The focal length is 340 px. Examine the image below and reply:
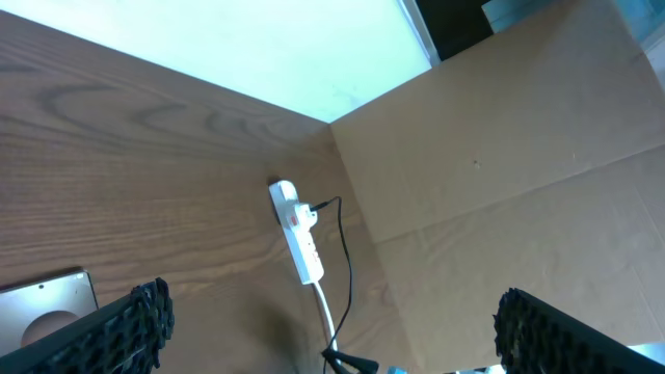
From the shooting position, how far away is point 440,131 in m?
0.929

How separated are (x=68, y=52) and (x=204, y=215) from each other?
0.258m

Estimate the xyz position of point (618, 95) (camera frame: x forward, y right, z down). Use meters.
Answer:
(0.750, 0.637, -0.207)

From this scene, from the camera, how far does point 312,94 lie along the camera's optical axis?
0.838 m

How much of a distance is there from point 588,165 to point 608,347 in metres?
0.899

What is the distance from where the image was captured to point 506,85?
85.2 centimetres

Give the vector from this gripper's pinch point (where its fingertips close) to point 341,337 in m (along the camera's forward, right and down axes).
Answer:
(0.599, 0.013, 0.275)

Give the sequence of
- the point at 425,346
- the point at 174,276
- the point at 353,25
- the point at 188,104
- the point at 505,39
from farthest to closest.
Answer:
1. the point at 425,346
2. the point at 505,39
3. the point at 353,25
4. the point at 188,104
5. the point at 174,276

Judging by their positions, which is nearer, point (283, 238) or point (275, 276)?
point (275, 276)

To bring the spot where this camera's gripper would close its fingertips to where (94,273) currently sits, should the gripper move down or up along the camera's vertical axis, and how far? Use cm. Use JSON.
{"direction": "down", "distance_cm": 5.4}

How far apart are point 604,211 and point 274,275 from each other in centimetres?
75.2

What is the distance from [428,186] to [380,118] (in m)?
0.246

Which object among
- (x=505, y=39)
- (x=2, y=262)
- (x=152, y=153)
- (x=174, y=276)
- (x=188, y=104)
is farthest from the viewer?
(x=505, y=39)

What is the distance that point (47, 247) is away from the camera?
0.312 meters

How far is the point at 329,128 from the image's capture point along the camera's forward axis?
109.3cm

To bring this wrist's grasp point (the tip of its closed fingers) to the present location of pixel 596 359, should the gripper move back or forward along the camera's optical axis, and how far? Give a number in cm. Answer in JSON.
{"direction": "back", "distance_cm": 3.4}

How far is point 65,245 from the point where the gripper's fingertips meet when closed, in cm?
34.9

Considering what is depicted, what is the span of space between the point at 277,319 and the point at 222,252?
14.8 cm

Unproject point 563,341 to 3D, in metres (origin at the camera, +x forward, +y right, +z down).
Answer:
(0.070, 0.048, 0.032)

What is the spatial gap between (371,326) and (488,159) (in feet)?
1.708

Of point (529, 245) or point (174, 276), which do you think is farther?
point (529, 245)

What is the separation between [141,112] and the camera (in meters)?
0.464

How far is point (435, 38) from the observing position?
2.967 ft

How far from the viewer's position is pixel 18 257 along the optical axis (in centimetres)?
29.1

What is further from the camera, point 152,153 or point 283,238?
point 283,238

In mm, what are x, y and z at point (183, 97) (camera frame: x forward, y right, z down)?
(550, -249, -148)

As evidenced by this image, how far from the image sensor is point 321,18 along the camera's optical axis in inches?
22.12
